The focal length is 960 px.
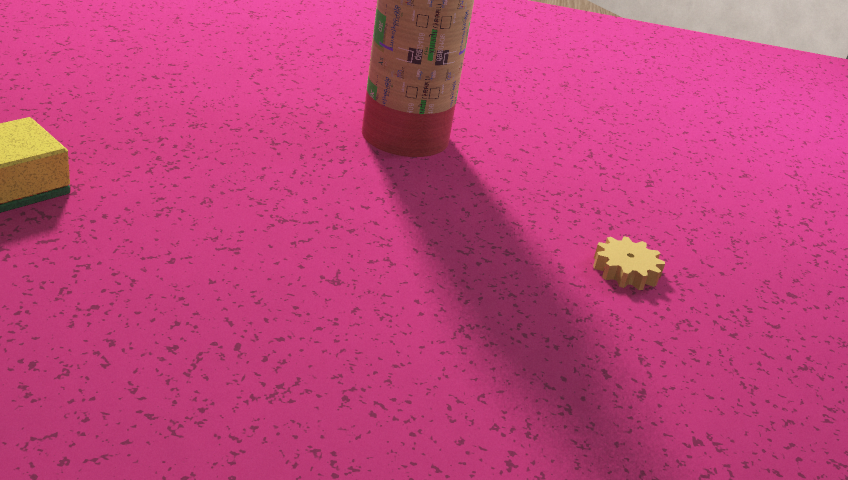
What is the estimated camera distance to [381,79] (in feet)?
2.526

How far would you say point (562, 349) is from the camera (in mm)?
611

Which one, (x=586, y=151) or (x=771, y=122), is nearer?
(x=586, y=151)

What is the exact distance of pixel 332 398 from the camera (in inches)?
21.39

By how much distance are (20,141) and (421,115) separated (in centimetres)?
30.1

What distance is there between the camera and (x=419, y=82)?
75.9 centimetres

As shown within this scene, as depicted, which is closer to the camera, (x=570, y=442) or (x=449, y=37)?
(x=570, y=442)

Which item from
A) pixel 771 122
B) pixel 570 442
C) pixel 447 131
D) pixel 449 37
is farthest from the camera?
pixel 771 122

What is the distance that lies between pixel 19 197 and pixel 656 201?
488mm

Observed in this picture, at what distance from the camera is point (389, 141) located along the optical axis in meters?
0.791

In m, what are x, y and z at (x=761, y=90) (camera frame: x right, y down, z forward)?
(0.364, -0.161, 1.036)

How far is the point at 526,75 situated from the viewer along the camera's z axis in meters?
0.977

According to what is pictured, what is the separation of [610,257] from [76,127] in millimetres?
426

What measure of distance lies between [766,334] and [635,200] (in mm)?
175

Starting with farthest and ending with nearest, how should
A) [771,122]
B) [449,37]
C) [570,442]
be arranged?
[771,122], [449,37], [570,442]

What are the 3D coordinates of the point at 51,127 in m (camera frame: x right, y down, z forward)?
(-0.292, -0.088, 0.752)

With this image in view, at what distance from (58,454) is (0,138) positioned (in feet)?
0.890

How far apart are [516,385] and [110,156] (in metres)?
0.364

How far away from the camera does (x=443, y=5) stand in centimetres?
72.7

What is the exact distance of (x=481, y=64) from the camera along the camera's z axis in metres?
0.984

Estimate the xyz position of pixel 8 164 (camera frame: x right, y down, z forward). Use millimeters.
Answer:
(-274, -50, 633)

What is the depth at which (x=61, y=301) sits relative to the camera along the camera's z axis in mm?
580

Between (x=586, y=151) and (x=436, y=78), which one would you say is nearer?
(x=436, y=78)
